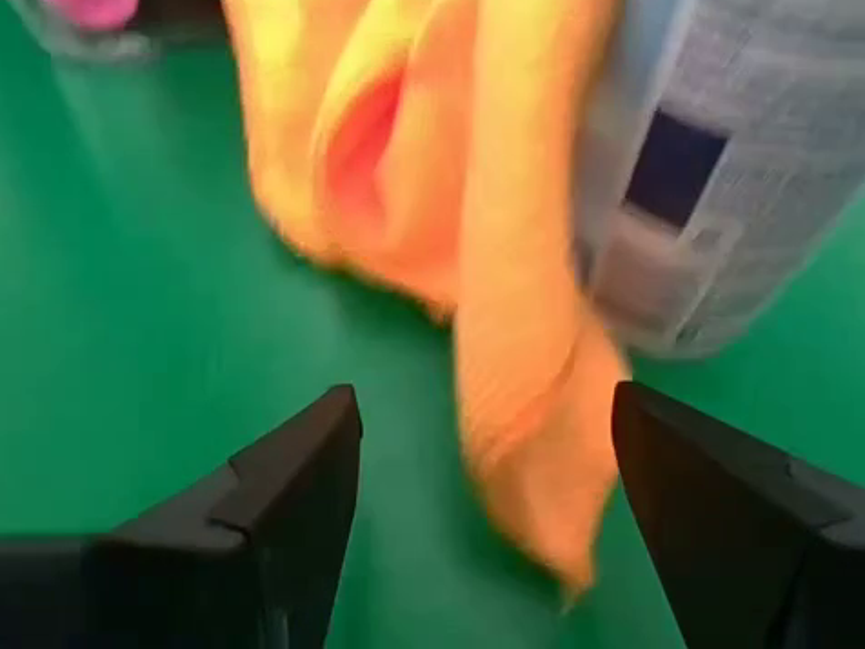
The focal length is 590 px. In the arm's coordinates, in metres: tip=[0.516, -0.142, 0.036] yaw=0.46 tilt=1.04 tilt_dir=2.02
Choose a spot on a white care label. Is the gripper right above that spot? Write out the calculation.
White care label: pixel (765, 93)
Spot straight below the gripper: (484, 422)
Error right in the image: about 0.047 m
Error up in the image: about 0.038 m
Image right, in the arm's axes = (cos(yaw), sin(yaw)) = (cos(0.46), sin(0.46)) = (0.896, 0.444)
Image up, in the arm's axes = (-sin(yaw), cos(yaw)) = (-0.444, 0.896)
Move = error right * image right + error up * image up = 0.047 * (0.896, 0.444) + 0.038 * (-0.444, 0.896) = (0.025, 0.055) m
New position = tip + move = (0.516, -0.142) + (0.025, 0.055) = (0.541, -0.087) m
Distance to move = sqrt(0.025^2 + 0.055^2) = 0.060 m
Lined up (within 0.02 m)? 0.060 >= 0.02, so no
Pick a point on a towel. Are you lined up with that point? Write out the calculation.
Towel: pixel (415, 91)
Spot straight below the gripper: (484, 422)
Error right in the image: about -0.014 m
Error up in the image: about 0.083 m
Image right, in the arm's axes = (cos(yaw), sin(yaw)) = (cos(0.46), sin(0.46)) = (0.896, 0.444)
Image up, in the arm's axes = (-sin(yaw), cos(yaw)) = (-0.444, 0.896)
Move = error right * image right + error up * image up = -0.014 * (0.896, 0.444) + 0.083 * (-0.444, 0.896) = (-0.049, 0.068) m
New position = tip + move = (0.516, -0.142) + (-0.049, 0.068) = (0.467, -0.074) m
Distance to move = sqrt((-0.049)^2 + 0.068^2) = 0.084 m
Lined up (within 0.02 m)? 0.084 >= 0.02, so no
